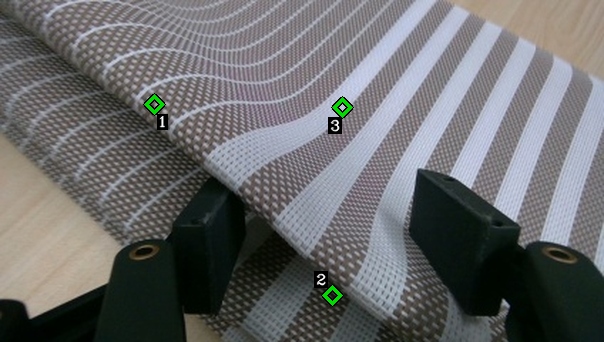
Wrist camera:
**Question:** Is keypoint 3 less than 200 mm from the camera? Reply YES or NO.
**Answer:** YES

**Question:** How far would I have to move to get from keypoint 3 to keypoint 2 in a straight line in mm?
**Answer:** 87 mm

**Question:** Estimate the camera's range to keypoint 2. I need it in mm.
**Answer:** 91 mm

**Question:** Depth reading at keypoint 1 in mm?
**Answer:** 78 mm

